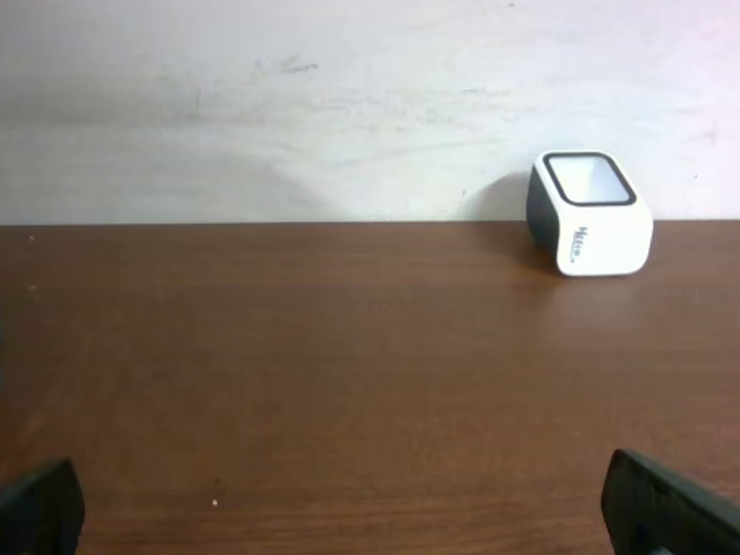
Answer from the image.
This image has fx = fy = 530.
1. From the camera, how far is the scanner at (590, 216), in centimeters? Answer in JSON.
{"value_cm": 48.6}
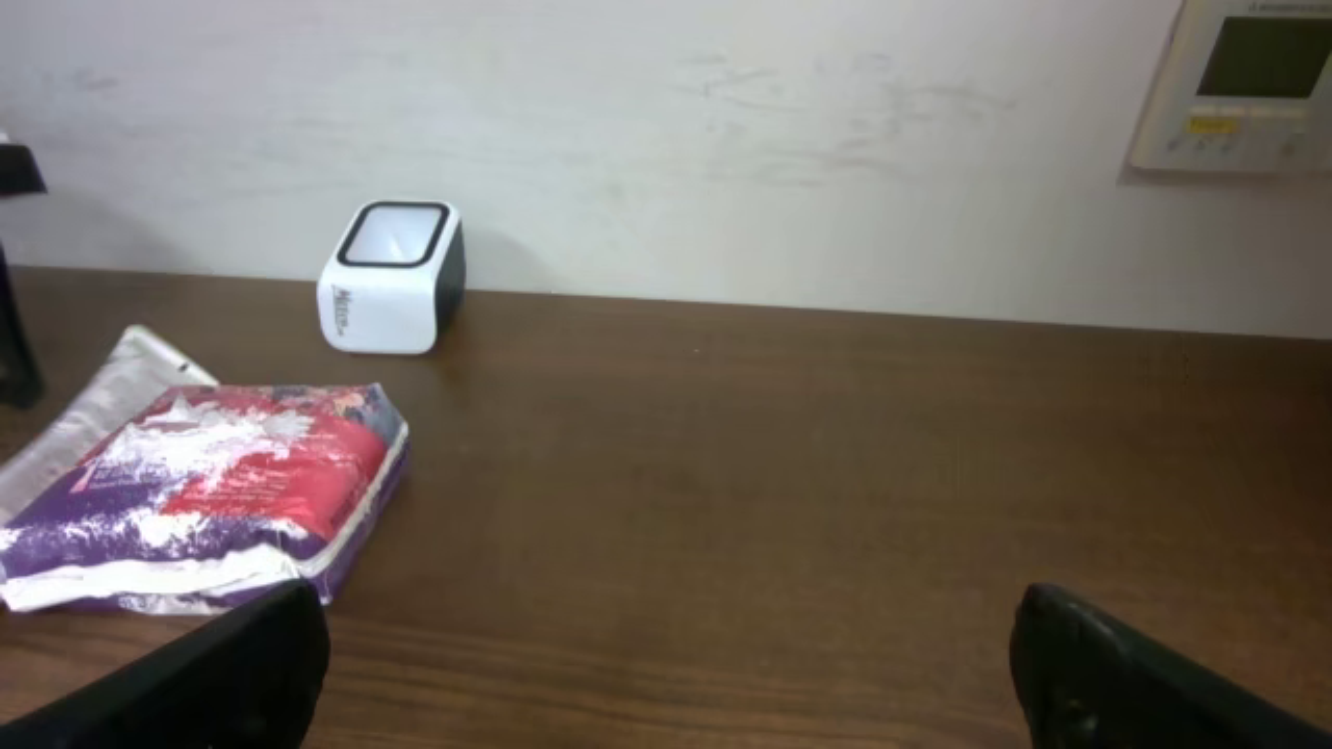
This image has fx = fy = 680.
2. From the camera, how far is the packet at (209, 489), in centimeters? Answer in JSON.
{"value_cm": 28.6}
